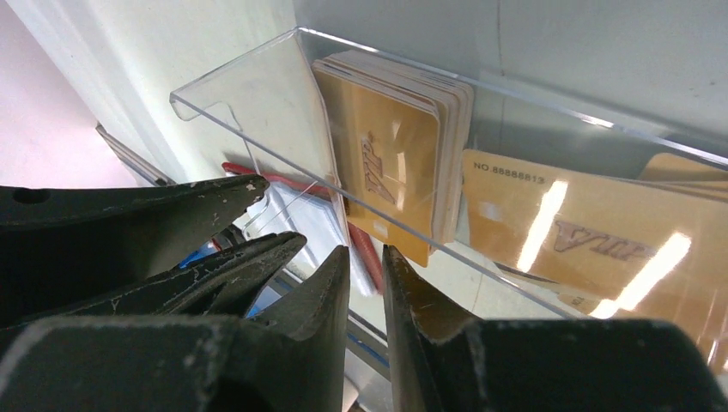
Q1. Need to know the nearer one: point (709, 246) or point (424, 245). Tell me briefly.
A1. Looks like point (709, 246).

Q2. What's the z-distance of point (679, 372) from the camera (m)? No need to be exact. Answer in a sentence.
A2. It's roughly 0.03 m from the lens.

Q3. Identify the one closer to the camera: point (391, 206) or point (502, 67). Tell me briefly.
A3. point (502, 67)

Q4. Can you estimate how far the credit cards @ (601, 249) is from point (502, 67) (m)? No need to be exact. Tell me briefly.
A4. Roughly 0.07 m in a straight line.

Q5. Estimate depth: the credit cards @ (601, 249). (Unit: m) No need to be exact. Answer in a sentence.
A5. I'd say 0.12 m.

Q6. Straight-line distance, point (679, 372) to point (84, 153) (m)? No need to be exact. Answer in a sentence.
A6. I get 0.86 m.

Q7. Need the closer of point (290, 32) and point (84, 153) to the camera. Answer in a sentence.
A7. That's point (290, 32).

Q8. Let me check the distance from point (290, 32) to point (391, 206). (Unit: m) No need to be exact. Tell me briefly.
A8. Roughly 0.09 m.

